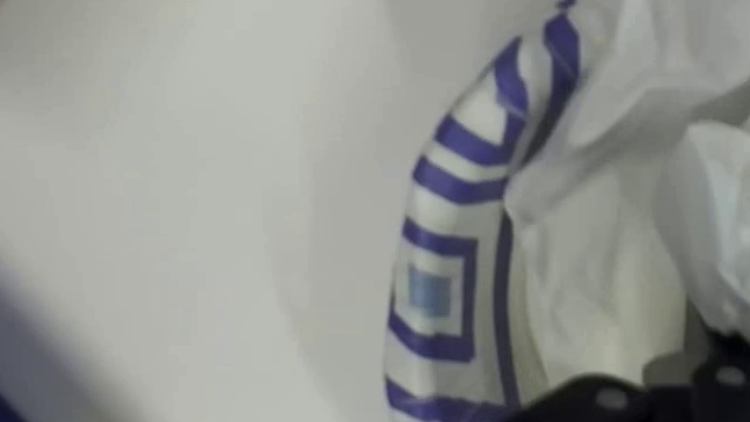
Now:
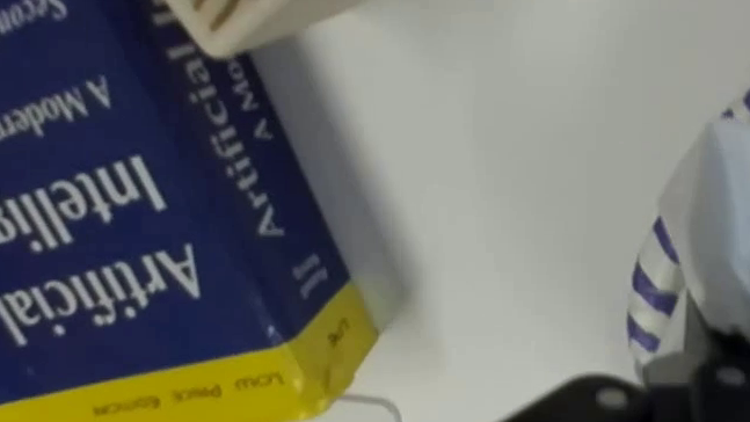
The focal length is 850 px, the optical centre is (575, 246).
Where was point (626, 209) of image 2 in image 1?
[375, 253]
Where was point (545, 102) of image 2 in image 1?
[231, 147]
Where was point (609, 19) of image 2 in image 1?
[278, 21]
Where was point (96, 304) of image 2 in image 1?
out of view
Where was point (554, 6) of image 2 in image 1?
[204, 21]
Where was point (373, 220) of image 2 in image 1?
[54, 361]
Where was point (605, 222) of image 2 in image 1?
[355, 276]
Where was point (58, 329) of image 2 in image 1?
out of view
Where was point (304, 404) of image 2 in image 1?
out of view
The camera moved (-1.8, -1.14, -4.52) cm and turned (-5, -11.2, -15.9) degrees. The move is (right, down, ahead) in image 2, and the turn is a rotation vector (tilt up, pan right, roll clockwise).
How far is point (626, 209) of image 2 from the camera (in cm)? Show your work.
Same point in image 1: (375, 253)
Lens distortion: small
With the camera's turn undone = (375, 253) rotated by (5, 11.2, 15.9) degrees = (558, 149)
Disparity in x = 558 − 626 = -68 px
Pixels from centre = 558 − 575 = -17 px
Depth = (focal length × move right − pixels from centre × move ahead) / disparity = (850 × (-1.8) − (-17) × (-4.52)) / (-68) = (-1530 − 76.84) / (-68) = -1606.84 / (-68) = 23.6 cm
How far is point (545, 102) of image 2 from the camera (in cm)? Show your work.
Same point in image 1: (231, 147)
Lens distortion: small
With the camera's turn undone = (231, 147) rotated by (5, 11.2, 15.9) degrees = (454, 13)
Disparity in x = 454 − 545 = -91 px
Pixels from centre = 454 − 575 = -121 px
Depth = (focal length × move right − pixels from centre × move ahead) / disparity = (850 × (-1.8) − (-121) × (-4.52)) / (-91) = (-1530 − 546.92) / (-91) = -2076.92 / (-91) = 22.8 cm
